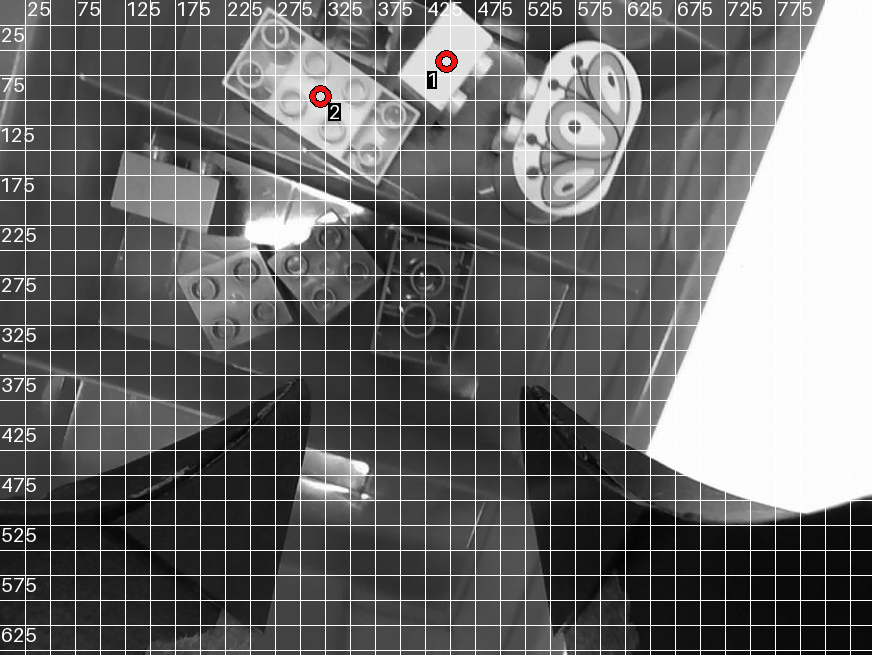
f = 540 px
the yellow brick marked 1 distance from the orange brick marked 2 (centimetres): 4.6
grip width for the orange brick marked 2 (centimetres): 3.2
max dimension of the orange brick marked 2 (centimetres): 6.4
